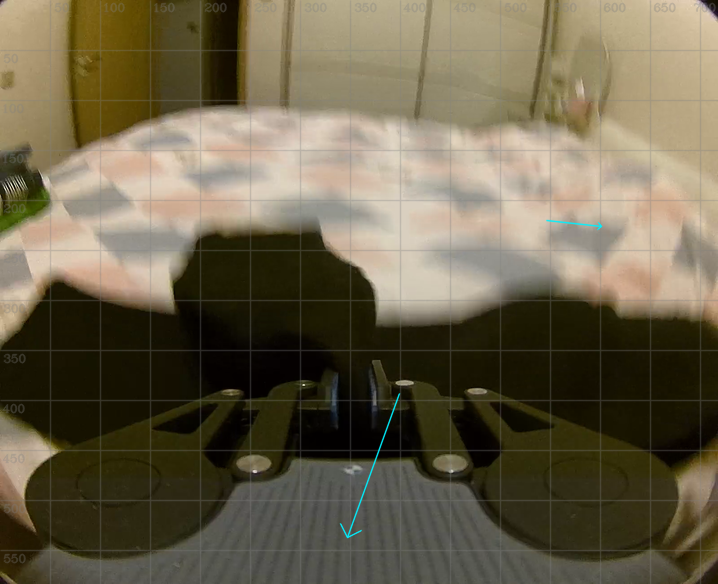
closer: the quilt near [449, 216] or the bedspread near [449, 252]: the bedspread
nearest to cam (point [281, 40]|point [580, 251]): point [580, 251]
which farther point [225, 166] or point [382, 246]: point [225, 166]
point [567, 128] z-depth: 1492 mm
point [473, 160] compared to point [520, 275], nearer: point [520, 275]
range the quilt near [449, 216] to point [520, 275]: 188 mm
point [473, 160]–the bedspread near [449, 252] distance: 557 mm
